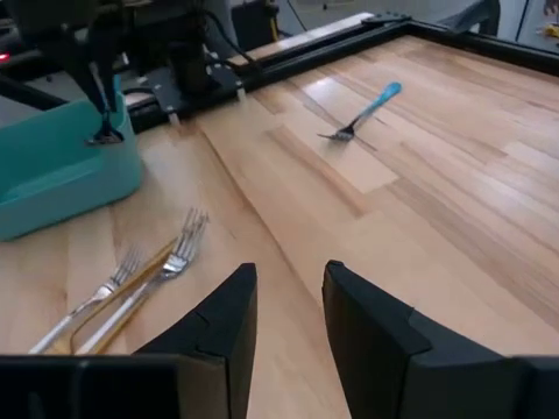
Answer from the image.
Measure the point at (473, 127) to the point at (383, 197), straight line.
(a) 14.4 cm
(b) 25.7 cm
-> a
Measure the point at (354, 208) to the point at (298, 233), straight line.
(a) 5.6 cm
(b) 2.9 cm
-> a
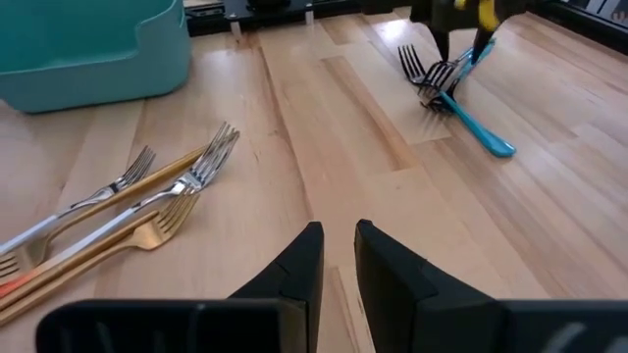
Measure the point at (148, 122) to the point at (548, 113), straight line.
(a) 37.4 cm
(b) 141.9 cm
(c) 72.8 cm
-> a
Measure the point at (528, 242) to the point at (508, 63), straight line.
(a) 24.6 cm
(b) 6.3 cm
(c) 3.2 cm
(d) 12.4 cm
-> a
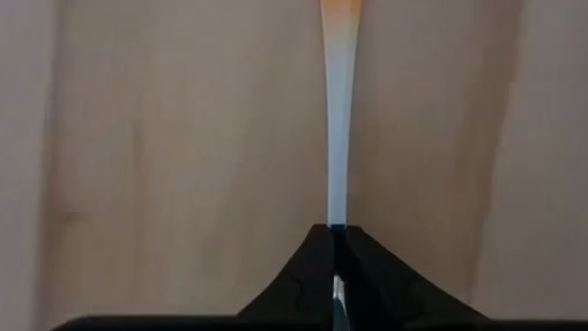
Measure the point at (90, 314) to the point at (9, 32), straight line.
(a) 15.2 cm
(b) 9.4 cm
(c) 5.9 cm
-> b
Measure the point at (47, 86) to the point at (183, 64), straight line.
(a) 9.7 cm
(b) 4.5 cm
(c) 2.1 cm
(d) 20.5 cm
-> b
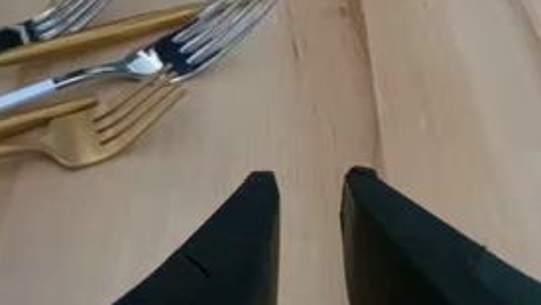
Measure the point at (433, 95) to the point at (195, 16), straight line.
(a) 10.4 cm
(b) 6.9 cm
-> a
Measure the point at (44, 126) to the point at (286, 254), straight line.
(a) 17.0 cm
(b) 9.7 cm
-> b
